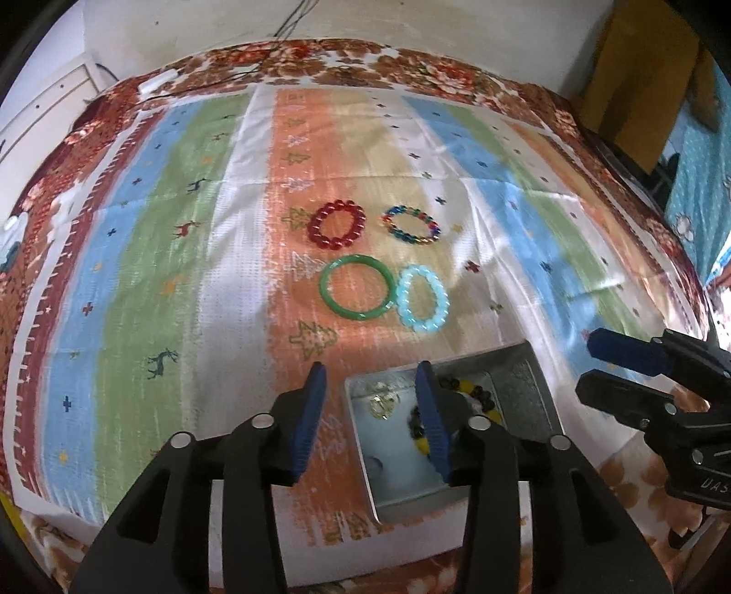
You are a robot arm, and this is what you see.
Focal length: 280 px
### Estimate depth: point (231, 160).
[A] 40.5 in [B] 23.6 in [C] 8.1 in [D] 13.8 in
D

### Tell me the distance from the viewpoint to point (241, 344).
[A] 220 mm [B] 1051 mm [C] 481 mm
A

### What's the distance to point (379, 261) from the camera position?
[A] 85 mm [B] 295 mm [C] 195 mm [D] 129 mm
B

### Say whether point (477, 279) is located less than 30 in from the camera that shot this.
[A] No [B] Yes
B

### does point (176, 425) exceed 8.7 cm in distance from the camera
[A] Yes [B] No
A

